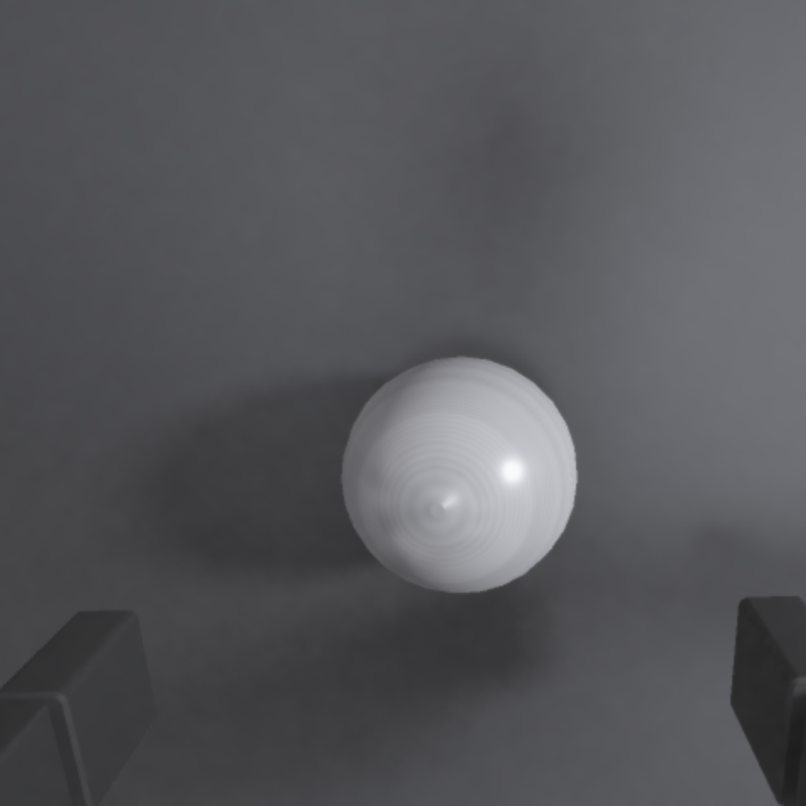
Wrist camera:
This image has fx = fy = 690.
Prompt: left or right of the jaws: point (314, 659)
a) right
b) left
Response: b

Prompt: Point (392, 585) within 7 centimetres of the fingers' ends?
a) Yes
b) No
Response: a

Prompt: The distance from the gripper fingertips to the ball is what?
a) 3.3 centimetres
b) 2.0 centimetres
Response: a

Prompt: Project the fingertip-to-point (314, 659) vector onto the approach axis: how long is it?
a) 3.5 centimetres
b) 5.9 centimetres
Response: a

